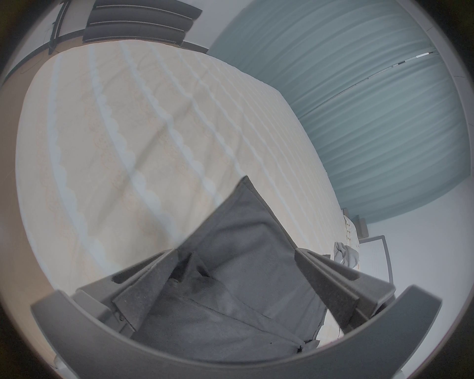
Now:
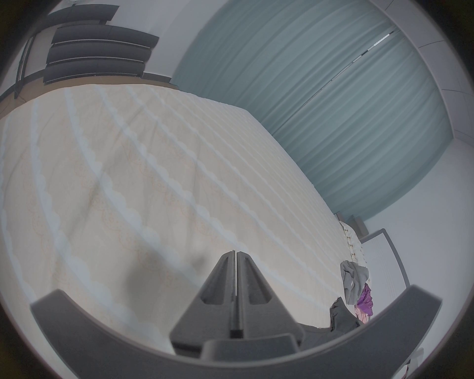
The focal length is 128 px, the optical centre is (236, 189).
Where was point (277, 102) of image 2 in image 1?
[309, 90]
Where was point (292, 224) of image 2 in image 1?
[300, 181]
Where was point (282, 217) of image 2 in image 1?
[294, 172]
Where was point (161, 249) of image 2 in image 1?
[224, 145]
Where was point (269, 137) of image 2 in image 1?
[295, 119]
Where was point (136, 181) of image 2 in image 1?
[212, 109]
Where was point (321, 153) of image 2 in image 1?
[341, 147]
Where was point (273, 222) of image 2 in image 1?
[287, 171]
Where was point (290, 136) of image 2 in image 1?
[315, 124]
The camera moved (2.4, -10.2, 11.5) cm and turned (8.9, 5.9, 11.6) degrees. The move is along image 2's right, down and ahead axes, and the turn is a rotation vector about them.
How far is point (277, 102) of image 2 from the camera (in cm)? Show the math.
In image 1: (309, 90)
Lens distortion: too large to triangulate
Estimated depth: about 111.6 cm
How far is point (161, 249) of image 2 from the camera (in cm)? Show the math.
In image 1: (224, 145)
Lens distortion: too large to triangulate
Estimated depth: about 12.0 cm
